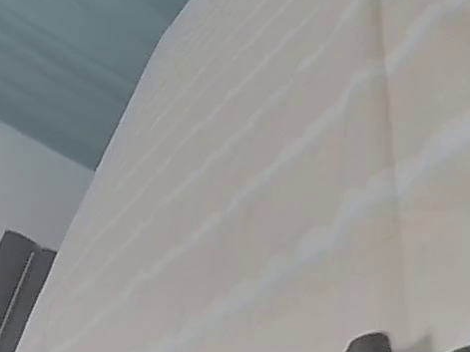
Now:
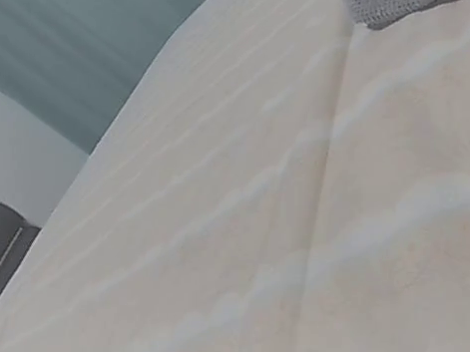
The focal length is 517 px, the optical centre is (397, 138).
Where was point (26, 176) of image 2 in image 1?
[32, 200]
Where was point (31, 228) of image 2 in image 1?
[44, 250]
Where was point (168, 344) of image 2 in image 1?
[254, 291]
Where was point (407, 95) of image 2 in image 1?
[459, 18]
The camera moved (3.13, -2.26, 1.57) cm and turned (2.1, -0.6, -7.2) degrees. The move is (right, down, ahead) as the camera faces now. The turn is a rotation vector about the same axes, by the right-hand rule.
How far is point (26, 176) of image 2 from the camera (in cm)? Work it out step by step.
Match in image 1: (32, 200)
Lens distortion: too large to triangulate
Estimated depth ≈ 212.0 cm
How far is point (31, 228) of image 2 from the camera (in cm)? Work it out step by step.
Match in image 1: (44, 250)
Lens distortion: too large to triangulate
Estimated depth ≈ 207.9 cm
